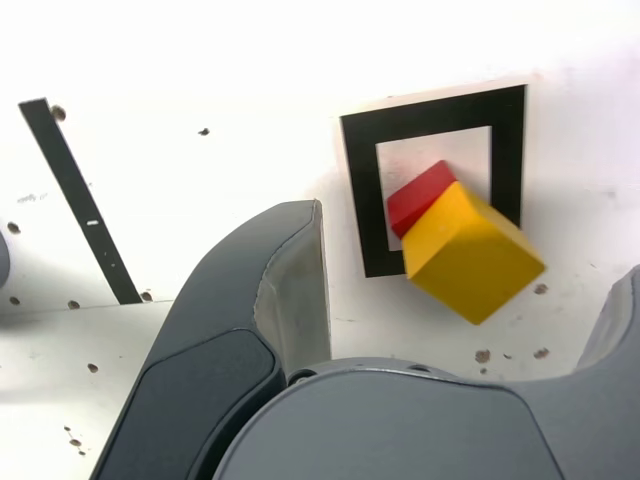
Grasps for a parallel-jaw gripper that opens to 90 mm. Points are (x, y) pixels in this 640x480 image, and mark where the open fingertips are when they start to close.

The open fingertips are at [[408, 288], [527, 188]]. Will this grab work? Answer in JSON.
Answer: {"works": true}

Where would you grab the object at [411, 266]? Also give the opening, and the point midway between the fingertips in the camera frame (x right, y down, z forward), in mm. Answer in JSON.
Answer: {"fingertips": [[382, 238], [540, 250]], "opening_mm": 76, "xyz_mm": [70, 2, 190]}

